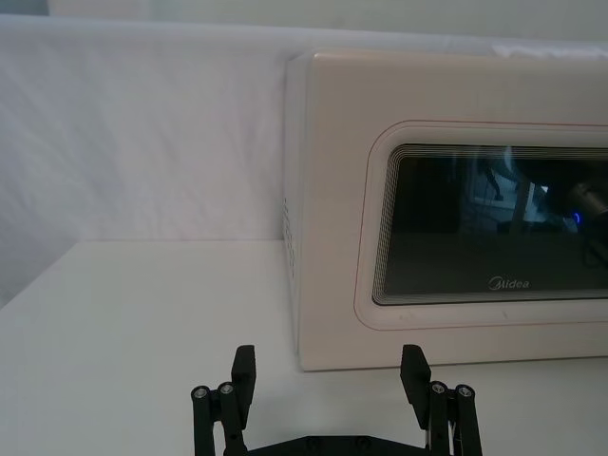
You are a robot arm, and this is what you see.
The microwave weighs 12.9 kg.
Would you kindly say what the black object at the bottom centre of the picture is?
A two-fingered gripper
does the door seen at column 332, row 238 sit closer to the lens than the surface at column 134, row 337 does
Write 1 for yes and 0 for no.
1
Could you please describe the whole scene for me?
A pale microwave with a dark, reflective window sits on the right side of a white surface, with a white sheet-like backdrop behind it. The two black fingers of a gripper reach in from the bottom edge, held apart with nothing between them. The left part of the surface is empty.
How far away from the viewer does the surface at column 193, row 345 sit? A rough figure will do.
33 cm
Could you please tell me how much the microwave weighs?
The microwave weighs 12.9 kg.
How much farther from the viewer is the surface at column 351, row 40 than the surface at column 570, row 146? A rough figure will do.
24 cm
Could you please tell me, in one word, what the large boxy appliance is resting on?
Table
